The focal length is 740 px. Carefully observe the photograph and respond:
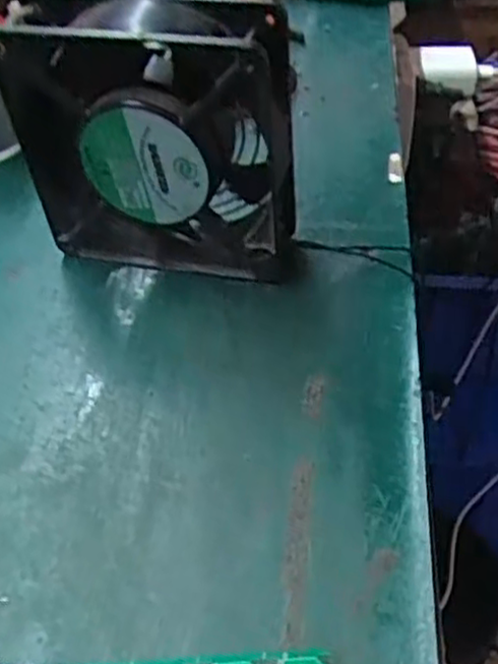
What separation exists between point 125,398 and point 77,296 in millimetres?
70

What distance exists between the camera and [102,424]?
1.032 ft

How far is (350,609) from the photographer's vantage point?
25.4 cm

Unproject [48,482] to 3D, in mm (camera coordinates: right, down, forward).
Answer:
(-81, 61, 296)

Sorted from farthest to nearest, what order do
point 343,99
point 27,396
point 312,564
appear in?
point 343,99 → point 27,396 → point 312,564

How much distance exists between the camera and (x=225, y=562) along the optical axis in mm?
269

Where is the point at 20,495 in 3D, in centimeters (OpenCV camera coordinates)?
(-9.1, 6.5, 29.2)

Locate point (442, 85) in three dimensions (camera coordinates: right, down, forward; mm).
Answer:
(162, -205, 629)

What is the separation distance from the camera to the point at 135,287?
1.224 feet

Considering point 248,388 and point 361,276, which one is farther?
point 361,276

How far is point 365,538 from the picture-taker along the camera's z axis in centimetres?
27.2

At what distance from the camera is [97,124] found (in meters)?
0.326

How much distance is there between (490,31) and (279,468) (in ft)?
3.959

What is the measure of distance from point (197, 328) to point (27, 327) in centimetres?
8.0

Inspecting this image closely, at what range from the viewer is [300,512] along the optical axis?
281 millimetres

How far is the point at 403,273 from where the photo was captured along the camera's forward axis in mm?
364

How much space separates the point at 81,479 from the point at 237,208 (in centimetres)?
16.7

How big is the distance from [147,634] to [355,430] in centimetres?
11.5

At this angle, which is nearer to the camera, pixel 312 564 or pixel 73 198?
pixel 312 564

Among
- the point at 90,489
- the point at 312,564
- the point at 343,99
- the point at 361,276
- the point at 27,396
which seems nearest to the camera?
the point at 312,564

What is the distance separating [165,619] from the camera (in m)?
0.254

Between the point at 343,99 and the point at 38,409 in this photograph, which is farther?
the point at 343,99

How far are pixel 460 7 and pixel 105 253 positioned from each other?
3.244ft
